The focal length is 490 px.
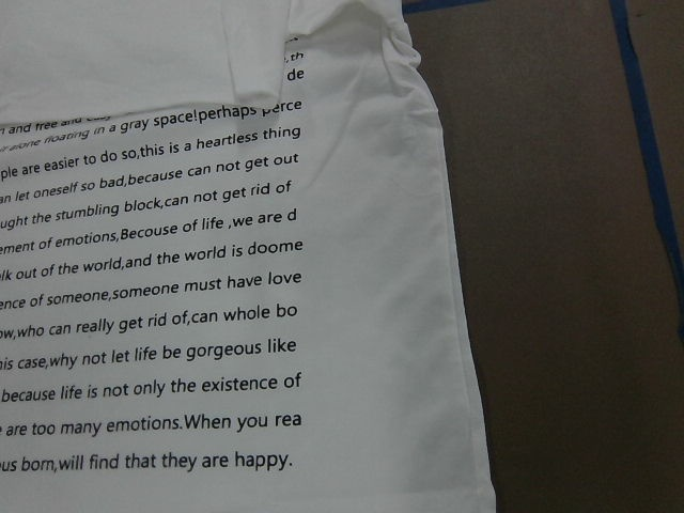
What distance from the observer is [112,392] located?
0.332 m

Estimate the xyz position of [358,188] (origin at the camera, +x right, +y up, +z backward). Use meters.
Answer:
(0.010, 0.046, -0.340)

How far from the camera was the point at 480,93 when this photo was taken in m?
0.345

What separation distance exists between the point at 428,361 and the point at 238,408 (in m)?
0.122

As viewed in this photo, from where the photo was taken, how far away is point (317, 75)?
37.1cm

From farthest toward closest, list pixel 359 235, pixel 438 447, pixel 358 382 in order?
pixel 359 235 → pixel 358 382 → pixel 438 447

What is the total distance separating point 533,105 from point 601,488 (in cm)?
23.7

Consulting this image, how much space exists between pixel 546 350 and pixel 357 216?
143 millimetres

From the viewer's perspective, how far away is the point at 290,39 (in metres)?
0.385

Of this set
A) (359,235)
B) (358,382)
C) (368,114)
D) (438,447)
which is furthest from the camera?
(368,114)

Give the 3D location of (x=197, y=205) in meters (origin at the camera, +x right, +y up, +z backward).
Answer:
(-0.108, 0.036, -0.364)

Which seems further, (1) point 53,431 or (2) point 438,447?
(1) point 53,431

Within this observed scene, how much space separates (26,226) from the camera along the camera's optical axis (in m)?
0.391

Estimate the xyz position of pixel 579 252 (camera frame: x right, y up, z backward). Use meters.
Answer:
(0.143, 0.001, -0.298)

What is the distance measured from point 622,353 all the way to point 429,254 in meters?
0.122

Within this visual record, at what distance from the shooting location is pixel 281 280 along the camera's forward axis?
0.332 metres

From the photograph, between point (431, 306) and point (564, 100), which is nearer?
point (431, 306)

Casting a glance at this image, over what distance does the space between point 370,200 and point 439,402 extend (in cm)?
13.7

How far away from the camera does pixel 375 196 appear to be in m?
0.336

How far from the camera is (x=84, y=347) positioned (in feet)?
1.138

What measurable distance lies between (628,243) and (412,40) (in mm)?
206

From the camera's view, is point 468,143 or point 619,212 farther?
point 468,143

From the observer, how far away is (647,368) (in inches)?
10.73
